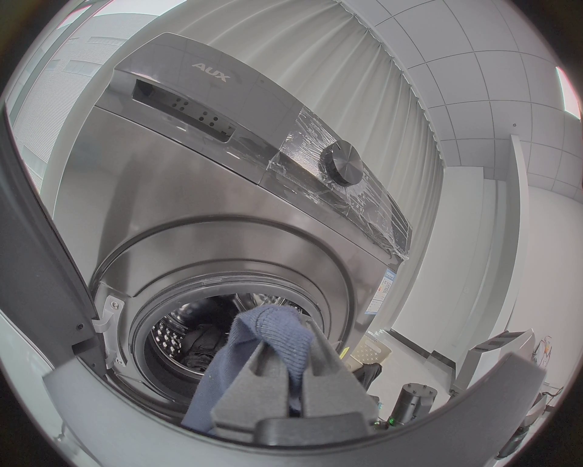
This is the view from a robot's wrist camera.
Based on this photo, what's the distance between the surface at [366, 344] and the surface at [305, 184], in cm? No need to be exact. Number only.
104

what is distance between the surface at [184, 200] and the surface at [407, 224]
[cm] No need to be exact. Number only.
41

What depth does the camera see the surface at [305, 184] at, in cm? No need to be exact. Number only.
17

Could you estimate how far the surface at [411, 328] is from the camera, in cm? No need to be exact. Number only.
158

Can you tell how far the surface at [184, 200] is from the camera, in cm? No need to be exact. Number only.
13

